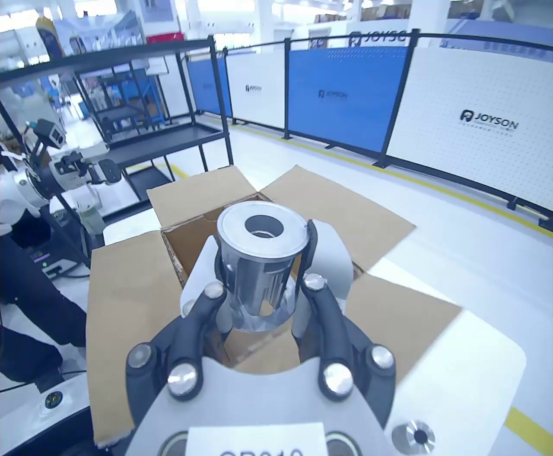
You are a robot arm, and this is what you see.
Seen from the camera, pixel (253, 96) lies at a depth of 3057 millimetres.
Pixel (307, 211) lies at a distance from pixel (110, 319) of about 362 millimetres.
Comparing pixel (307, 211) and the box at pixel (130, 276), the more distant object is pixel (307, 211).
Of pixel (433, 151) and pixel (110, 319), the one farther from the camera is pixel (433, 151).
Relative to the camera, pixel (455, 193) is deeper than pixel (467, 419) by 1457 millimetres.
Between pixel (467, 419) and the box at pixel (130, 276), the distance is 563 millimetres.
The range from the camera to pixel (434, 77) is 1569 millimetres.
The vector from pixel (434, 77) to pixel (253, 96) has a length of 2295 millimetres.
